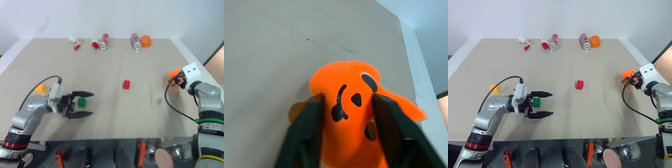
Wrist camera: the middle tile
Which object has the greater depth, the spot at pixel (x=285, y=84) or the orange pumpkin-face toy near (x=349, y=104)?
the spot at pixel (x=285, y=84)
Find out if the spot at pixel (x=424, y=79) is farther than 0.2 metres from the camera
yes
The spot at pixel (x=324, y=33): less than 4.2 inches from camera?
no
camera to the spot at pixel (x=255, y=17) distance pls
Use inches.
around 7.5 inches
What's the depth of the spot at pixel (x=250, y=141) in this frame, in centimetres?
around 11.0 centimetres
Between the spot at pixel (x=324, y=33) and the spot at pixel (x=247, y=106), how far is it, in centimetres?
around 17.5 centimetres
